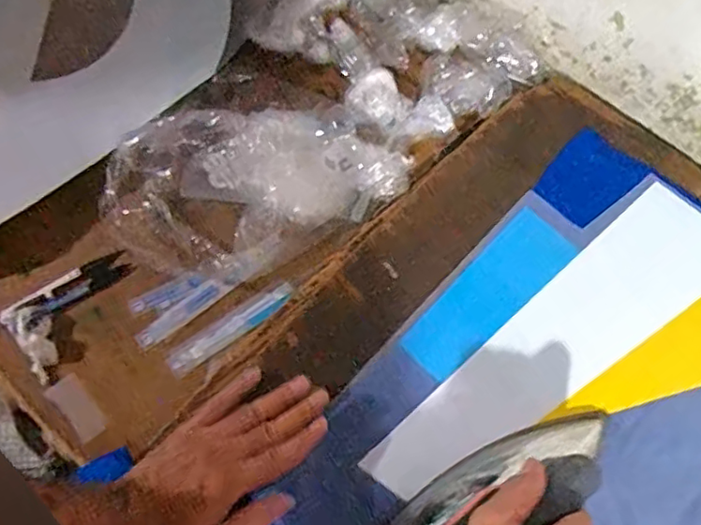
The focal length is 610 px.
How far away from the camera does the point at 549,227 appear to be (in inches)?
22.47

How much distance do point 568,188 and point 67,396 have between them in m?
0.504

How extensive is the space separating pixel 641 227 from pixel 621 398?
0.164m

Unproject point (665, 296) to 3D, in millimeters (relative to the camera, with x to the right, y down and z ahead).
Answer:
(286, 31, 548)

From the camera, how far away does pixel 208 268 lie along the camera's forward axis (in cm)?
57.7

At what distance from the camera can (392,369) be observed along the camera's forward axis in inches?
20.25

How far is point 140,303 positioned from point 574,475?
1.319ft

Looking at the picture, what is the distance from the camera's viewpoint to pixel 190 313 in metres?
0.573

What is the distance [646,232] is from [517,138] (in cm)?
15.0

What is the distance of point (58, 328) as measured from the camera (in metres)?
0.558

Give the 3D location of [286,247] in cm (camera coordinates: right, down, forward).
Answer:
(-6.3, -1.4, 59.4)

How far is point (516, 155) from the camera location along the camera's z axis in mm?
592

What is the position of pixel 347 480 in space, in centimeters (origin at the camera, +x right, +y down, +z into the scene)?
(-0.3, 17.3, 48.1)

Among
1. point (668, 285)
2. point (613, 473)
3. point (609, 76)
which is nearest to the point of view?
point (613, 473)

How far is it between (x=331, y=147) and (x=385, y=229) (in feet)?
0.314

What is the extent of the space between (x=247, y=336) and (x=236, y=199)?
140 mm

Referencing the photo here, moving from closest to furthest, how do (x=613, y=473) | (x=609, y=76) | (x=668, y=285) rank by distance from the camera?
(x=613, y=473) → (x=668, y=285) → (x=609, y=76)

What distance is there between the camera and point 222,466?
0.452 metres

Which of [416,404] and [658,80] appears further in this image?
[658,80]

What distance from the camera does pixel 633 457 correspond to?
49.6 cm

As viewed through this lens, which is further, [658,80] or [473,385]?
[658,80]

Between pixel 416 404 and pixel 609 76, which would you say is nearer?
pixel 416 404

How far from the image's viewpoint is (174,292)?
577 millimetres
